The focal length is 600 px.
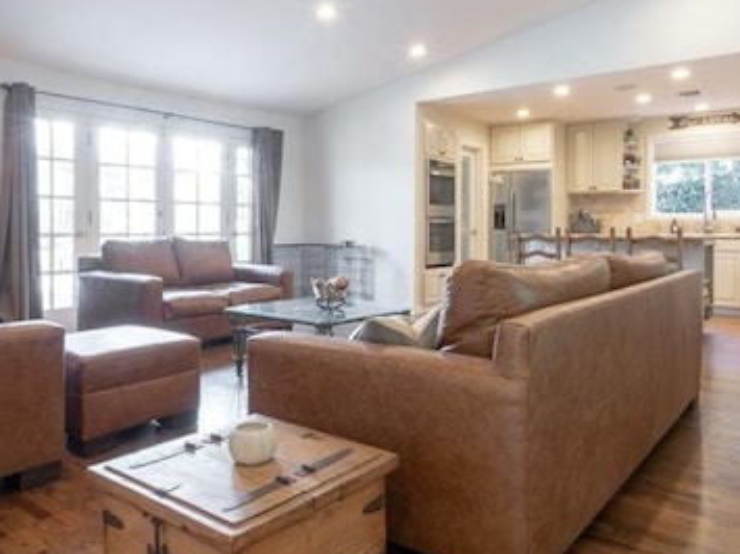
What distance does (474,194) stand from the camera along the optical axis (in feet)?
24.2

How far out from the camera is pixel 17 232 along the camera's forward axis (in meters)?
4.58

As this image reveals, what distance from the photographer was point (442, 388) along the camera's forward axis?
158 cm

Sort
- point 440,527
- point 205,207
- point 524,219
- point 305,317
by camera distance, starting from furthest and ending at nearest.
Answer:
point 524,219 → point 205,207 → point 305,317 → point 440,527

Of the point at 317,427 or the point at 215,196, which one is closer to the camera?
the point at 317,427

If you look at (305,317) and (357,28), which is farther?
(357,28)

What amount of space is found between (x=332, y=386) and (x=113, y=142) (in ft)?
14.8

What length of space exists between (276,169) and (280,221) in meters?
0.63

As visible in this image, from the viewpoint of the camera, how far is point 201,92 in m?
5.92

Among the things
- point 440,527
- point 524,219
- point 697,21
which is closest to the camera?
point 440,527

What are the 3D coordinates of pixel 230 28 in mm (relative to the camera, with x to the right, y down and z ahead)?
(-1085, -1934, 4532)

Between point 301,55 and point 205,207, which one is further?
point 205,207

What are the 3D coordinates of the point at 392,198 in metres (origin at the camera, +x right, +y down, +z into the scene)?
(0.24, -0.86, 6.44)

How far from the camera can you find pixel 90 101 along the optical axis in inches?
203

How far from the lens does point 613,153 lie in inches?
290

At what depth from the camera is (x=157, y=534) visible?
129 cm

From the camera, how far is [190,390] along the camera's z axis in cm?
286

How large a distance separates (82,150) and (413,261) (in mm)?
3339

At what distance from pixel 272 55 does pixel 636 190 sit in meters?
4.79

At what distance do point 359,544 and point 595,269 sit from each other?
1.25 m

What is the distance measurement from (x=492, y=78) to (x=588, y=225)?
274 centimetres

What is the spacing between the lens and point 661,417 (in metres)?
2.58

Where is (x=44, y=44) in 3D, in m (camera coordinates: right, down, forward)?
(-2.47, -1.77, 4.43)
